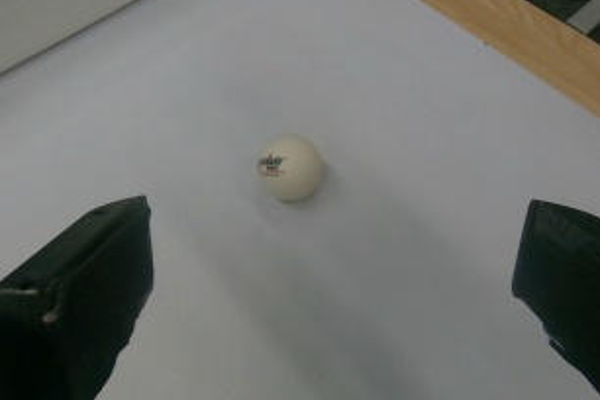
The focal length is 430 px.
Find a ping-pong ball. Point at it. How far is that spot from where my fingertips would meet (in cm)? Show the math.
Where the fingertips would meet: pixel (323, 220), depth ≈ 11.2 cm
Ping-pong ball: pixel (291, 169), depth ≈ 24.2 cm
Forward = object depth − fingertip depth = 24.2 − 11.2 = 13.0 cm
Right of the fingertips ≈ -0.8 cm
Down from the fingertips ≈ -2.1 cm
Total distance = √(forward² + right² + down²) = √(13.0² + (-0.8)² + (-2.1)²) = 13.2 cm
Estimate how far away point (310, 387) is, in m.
0.23
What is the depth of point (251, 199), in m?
0.28
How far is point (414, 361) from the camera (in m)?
0.24
